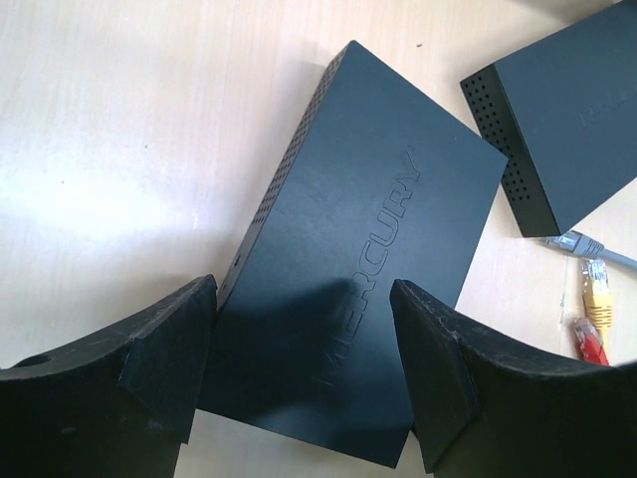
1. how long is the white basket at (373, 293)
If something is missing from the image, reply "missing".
missing
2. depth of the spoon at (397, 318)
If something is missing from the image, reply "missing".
missing
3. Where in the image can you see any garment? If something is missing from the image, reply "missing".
missing
